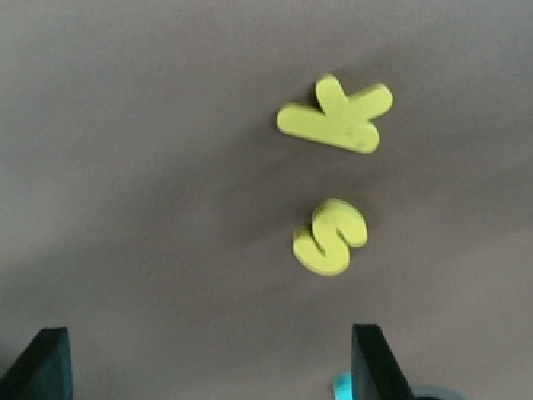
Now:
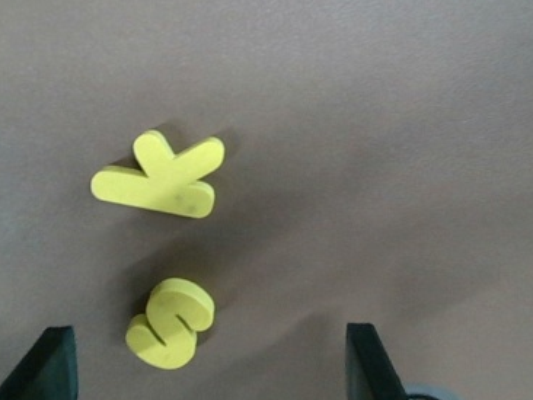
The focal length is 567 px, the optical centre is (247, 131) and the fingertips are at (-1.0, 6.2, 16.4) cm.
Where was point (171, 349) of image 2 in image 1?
[329, 260]
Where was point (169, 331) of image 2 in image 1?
[330, 244]
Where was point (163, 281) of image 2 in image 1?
[328, 201]
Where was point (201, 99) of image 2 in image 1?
[374, 50]
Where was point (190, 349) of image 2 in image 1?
[345, 261]
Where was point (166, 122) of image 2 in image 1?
[343, 68]
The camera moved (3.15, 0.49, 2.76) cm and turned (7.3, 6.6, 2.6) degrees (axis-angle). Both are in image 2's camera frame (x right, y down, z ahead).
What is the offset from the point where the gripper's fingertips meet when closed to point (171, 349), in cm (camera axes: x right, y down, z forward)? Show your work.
Same point in image 1: (329, 260)
Lens distortion: small
With the camera's turn undone = (329, 260) rotated by (-7.3, -6.6, -2.6) degrees = (272, 334)
Shift in x = 272 - 171 = 101 px
Pixels from centre = 272 - 247 = 25 px
Depth = (focal length · move right - pixels from centre · move ahead) / shift = (567 · 3.15 - 25 · 2.76) / 101 = (1786.05 - 69) / 101 = 1717.05 / 101 = 17.0 cm
Right of the camera = (x - centre x) · depth / focal length = (171 - 247) · 17.0 / 567 = -2.3 cm
Down from the camera = (y - centre y) · depth / focal length = (349 - 131) · 17.0 / 567 = 6.5 cm
Offset = (right, down, depth) - fingertips = (-2.3, 6.5, 17.0) - (-1.0, 6.2, 16.4) = (-1.3, 0.3, 0.6) cm
Between the fingers? maybe
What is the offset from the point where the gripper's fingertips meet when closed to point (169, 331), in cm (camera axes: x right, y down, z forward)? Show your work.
Same point in image 1: (330, 244)
Lens distortion: small
With the camera's turn undone = (330, 244) rotated by (-7.3, -6.6, -2.6) degrees = (273, 317)
Shift in x = 273 - 169 = 104 px
Pixels from centre = 273 - 247 = 26 px
Depth = (focal length · move right - pixels from centre · move ahead) / shift = (567 · 3.15 - 26 · 2.76) / 104 = (1786.05 - 71.76) / 104 = 1714.29 / 104 = 16.5 cm
Right of the camera = (x - centre x) · depth / focal length = (169 - 247) · 16.5 / 567 = -2.3 cm
Down from the camera = (y - centre y) · depth / focal length = (331 - 131) · 16.5 / 567 = 5.8 cm
Offset = (right, down, depth) - fingertips = (-2.3, 5.8, 16.5) - (-1.0, 6.2, 16.4) = (-1.3, -0.4, 0.1) cm
Between the fingers? yes
